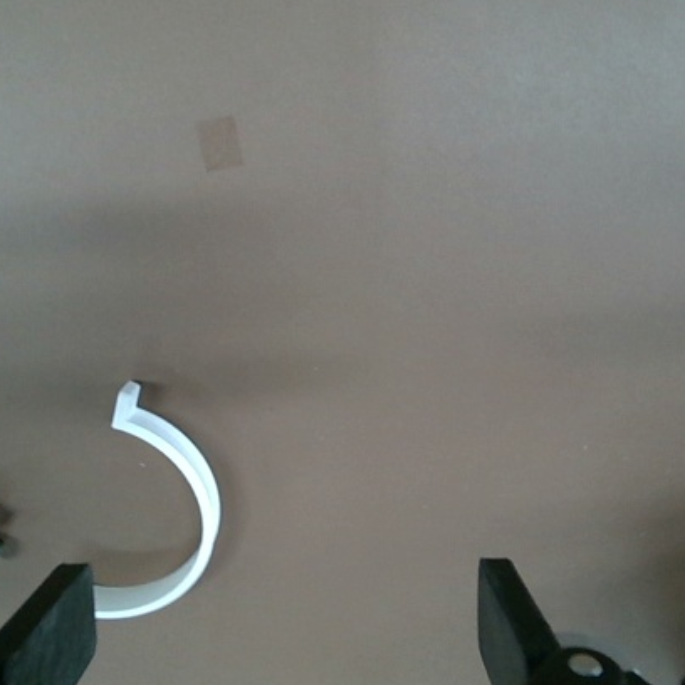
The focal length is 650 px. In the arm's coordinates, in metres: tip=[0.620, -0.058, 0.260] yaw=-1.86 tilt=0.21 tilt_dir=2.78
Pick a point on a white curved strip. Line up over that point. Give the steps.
White curved strip: pixel (130, 600)
Going straight down, the gripper lands at: (319, 309)
Offset right in the image: about -0.140 m
Offset up in the image: about -0.209 m
Image right, in the arm's axes = (cos(yaw), sin(yaw)) = (cos(-1.86), sin(-1.86)) = (-0.285, -0.958)
Image up, in the arm's axes = (-sin(yaw), cos(yaw)) = (0.958, -0.285)
Move = offset right * image right + offset up * image up = -0.140 * (-0.285, -0.958) + (-0.209) * (0.958, -0.285) = (-0.160, 0.194) m
Goal = tip + move = (0.620, -0.058) + (-0.160, 0.194) = (0.460, 0.136) m
Length of the move = sqrt((-0.160)^2 + 0.194^2) = 0.251 m
Lined up before moving (within 0.02 m)? 0.251 >= 0.02, so no
